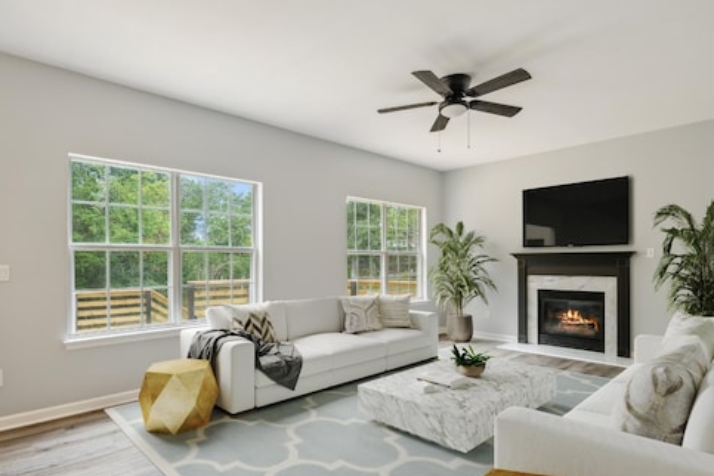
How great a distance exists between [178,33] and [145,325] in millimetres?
2484

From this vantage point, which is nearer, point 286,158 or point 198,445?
point 198,445

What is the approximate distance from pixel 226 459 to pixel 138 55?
2.96 meters

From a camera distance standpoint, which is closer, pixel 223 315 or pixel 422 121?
pixel 223 315

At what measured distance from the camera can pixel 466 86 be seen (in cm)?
361

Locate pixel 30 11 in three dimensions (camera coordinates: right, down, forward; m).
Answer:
(-2.04, -1.40, 2.64)

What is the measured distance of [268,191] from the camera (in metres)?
4.80

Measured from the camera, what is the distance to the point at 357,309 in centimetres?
461

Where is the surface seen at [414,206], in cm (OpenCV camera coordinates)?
(90, -49, 687)

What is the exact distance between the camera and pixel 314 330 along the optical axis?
4398 millimetres

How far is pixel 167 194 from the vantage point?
4.05 meters

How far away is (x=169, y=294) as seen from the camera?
3981 mm

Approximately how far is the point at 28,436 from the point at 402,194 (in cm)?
532

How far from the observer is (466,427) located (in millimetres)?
2517

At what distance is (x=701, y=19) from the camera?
9.59 ft

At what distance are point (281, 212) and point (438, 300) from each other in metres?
3.08

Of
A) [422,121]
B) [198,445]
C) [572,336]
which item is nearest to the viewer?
[198,445]

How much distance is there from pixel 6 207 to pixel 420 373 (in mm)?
3383

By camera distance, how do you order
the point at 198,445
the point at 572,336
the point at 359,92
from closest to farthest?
the point at 198,445
the point at 359,92
the point at 572,336

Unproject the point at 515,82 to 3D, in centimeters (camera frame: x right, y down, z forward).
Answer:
(110, -108, 312)

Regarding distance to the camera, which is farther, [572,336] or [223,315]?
[572,336]

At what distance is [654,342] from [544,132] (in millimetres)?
2780

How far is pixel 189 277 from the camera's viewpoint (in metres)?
4.14
